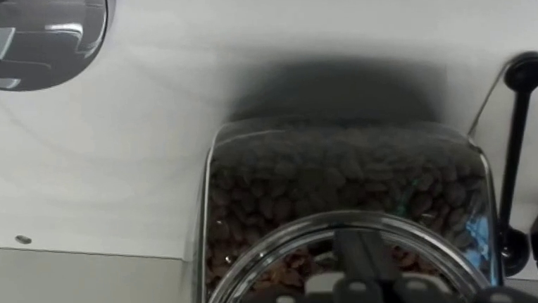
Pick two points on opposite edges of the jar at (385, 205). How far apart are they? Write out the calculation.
True size ≈ 12.7 cm
Endpoints: (199, 223), (492, 195)
Size in the image = √((492 - 199)² + (223 - 195)²) = 294 px
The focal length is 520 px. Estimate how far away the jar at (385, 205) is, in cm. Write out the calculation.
Distance from the camera = focal length × true size / size in the image = 520 × 12.7 / 294 = 22.5 cm
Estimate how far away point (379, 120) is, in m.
0.25
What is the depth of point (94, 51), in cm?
26.0
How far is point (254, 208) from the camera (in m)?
0.22
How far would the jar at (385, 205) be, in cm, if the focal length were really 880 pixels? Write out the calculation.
Distance from the camera = focal length × true size / size in the image = 880 × 12.7 / 294 = 38.0 cm
